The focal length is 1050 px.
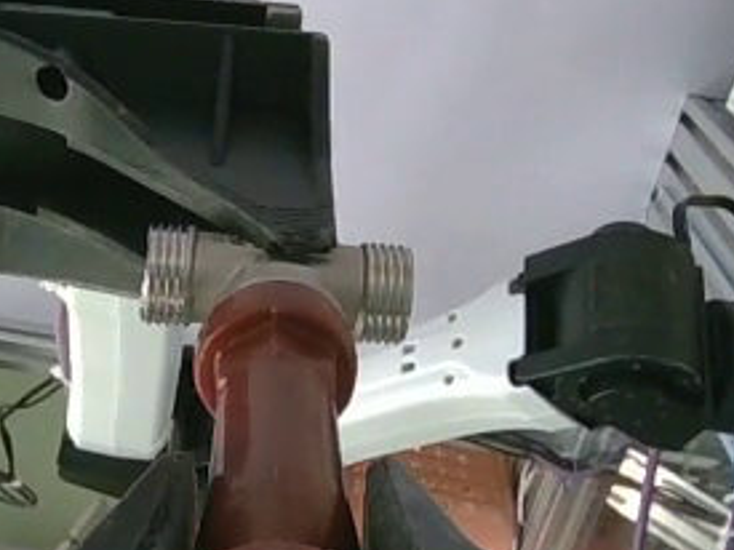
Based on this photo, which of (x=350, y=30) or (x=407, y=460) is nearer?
(x=350, y=30)

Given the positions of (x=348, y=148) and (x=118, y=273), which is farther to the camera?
(x=348, y=148)

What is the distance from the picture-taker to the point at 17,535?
8.902ft

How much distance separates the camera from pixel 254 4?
0.863 feet

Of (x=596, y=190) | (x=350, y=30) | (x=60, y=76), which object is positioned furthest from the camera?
(x=596, y=190)

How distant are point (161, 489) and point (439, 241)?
0.696 meters

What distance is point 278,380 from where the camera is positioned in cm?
15.5

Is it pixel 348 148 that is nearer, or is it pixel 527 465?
pixel 348 148

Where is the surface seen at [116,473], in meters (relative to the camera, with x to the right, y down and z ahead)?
(-0.138, 0.109, 0.560)

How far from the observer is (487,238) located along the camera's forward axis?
0.811 m

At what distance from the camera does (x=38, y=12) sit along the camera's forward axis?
0.238 m

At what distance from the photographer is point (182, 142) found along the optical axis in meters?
0.227

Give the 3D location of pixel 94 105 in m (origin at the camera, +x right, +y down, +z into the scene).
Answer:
(-0.059, -0.037, 0.227)

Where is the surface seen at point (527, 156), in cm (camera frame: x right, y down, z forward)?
(11.5, -8.6, 78.2)

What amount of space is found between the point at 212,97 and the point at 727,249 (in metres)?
0.478

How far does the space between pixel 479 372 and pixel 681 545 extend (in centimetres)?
23.6

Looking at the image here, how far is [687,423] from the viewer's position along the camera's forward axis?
465 mm

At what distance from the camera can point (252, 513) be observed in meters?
0.126

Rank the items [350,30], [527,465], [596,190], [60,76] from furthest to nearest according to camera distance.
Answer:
[527,465]
[596,190]
[350,30]
[60,76]

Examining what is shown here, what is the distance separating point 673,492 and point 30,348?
495 millimetres

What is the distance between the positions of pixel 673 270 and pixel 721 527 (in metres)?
0.196

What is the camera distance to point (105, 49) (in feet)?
0.786
